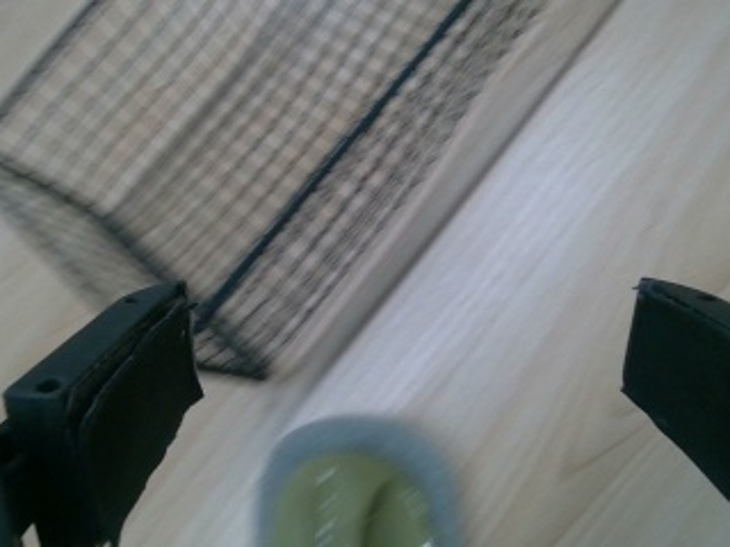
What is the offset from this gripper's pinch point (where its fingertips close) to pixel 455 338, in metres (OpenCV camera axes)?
(0.030, 0.021, 0.099)

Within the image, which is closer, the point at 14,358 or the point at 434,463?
the point at 434,463

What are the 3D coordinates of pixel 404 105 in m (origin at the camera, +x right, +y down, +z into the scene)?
(0.020, -0.083, 0.246)

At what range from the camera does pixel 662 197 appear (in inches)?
8.18

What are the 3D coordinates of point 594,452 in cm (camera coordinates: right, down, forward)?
(8.7, 6.8, 18.8)

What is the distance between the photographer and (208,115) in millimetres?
270

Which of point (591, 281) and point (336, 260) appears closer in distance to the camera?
point (591, 281)

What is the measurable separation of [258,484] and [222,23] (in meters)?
0.252

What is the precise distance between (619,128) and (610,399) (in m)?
0.118

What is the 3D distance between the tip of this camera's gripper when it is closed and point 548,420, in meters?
0.116

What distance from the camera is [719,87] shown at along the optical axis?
21.5cm

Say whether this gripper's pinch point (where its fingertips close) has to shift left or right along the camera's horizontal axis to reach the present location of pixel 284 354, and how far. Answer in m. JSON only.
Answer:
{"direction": "left", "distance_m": 0.045}

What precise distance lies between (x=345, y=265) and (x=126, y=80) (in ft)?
0.609

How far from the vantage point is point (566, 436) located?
0.629ft

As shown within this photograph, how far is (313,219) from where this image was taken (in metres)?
0.241

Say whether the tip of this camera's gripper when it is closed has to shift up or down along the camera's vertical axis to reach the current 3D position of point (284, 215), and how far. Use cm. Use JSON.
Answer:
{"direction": "up", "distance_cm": 2.4}

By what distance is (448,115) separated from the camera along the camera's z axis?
23.9cm

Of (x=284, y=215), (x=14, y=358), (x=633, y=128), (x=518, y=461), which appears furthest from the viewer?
(x=14, y=358)

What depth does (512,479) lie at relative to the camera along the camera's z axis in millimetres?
192

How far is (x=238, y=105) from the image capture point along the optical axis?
26.8 cm

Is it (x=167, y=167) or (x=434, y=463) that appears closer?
(x=434, y=463)

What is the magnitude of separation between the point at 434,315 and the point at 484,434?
5.2 cm

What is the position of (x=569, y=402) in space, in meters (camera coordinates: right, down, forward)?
(0.080, 0.051, 0.195)

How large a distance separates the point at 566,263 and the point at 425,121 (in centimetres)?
9.4

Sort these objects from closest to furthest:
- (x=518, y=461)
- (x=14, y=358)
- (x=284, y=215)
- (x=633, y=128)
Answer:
1. (x=284, y=215)
2. (x=518, y=461)
3. (x=633, y=128)
4. (x=14, y=358)

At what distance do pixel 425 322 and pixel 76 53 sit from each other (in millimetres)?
284

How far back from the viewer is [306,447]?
21.4 cm
